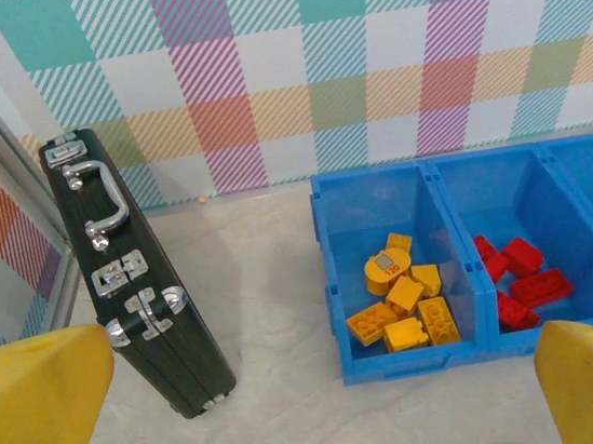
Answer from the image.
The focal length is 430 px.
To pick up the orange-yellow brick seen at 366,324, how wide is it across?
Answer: ~3 cm
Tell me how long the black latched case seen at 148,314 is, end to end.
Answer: ~34 cm
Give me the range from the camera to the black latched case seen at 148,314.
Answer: ~32 cm
